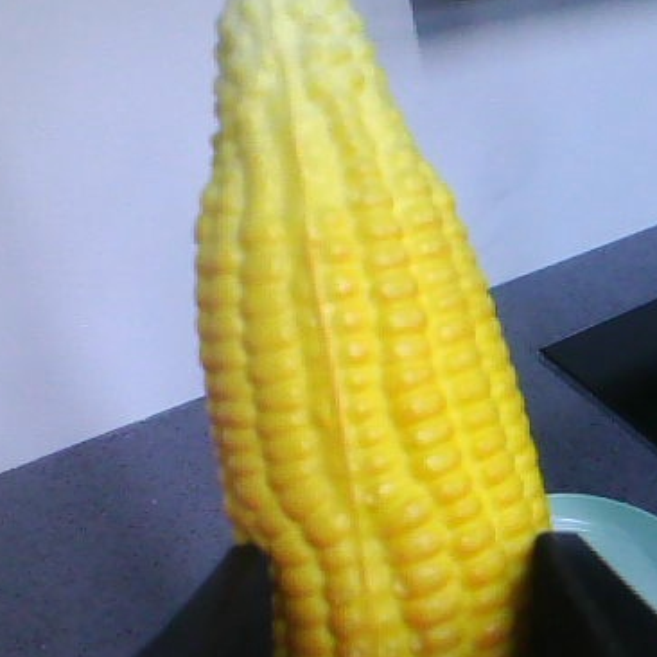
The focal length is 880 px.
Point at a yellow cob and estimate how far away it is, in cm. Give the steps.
Position in the image: (379, 462)
Endpoints: (216, 439), (519, 393)
Apparent span = sqrt((519 - 216)^2 + (439 - 393)^2) = 306 px
Real span: about 4.1 cm
Depth = focal length * real span / apparent span = 880 * 4.1 / 306 = 11.8 cm
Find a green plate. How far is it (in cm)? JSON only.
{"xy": [656, 557], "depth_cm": 59.3}
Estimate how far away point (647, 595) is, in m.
0.570
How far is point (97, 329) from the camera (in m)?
0.610
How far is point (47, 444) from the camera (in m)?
0.641
